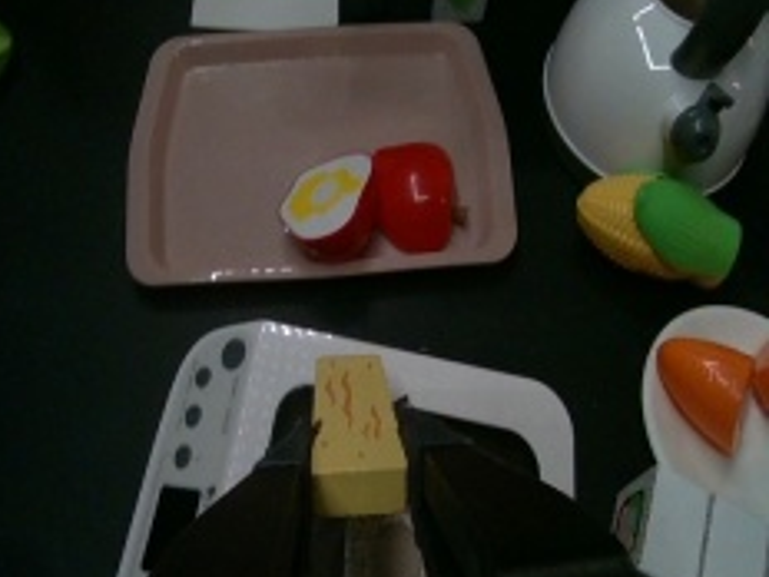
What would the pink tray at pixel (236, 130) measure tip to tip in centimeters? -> 22.7 cm
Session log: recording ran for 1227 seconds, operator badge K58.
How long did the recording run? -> 1227 seconds
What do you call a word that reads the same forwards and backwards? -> A palindrome
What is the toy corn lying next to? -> The white kettle
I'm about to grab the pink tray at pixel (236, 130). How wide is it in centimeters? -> 14.8 cm
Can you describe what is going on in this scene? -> A dark gripper is holding a yellow block with reddish markings above a white appliance with round buttons. Around it on a dark surface are a pink tray with red toy fruit pieces, a white kettle, a toy corn and a white plate with orange pieces.
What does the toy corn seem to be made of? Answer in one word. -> Plastic
